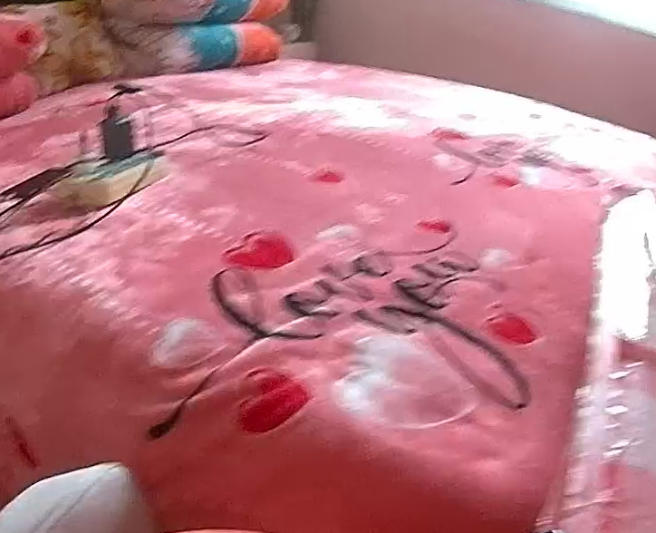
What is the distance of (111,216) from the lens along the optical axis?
666 millimetres

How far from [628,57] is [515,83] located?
60.5cm

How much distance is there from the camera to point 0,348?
0.475m

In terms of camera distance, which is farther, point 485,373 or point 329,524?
point 485,373

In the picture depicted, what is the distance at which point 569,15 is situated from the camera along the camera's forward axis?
2.359m

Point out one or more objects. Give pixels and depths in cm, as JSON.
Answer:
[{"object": "pink blanket", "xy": [312, 266], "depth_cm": 56.2}]

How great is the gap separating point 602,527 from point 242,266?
0.433m

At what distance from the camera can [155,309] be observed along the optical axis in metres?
0.468

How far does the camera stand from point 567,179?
882 mm

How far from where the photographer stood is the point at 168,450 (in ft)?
1.185

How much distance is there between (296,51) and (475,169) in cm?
202.7

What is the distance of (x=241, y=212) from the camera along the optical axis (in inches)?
27.13

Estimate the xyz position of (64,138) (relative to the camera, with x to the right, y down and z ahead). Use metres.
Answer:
(-0.548, -0.297, 1.076)

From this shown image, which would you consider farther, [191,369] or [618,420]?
[191,369]

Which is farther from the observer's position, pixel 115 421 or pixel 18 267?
pixel 18 267

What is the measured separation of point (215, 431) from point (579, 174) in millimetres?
828

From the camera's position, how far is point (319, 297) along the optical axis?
0.502 metres

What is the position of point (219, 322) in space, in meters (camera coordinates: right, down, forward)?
(-0.090, 0.045, 0.454)
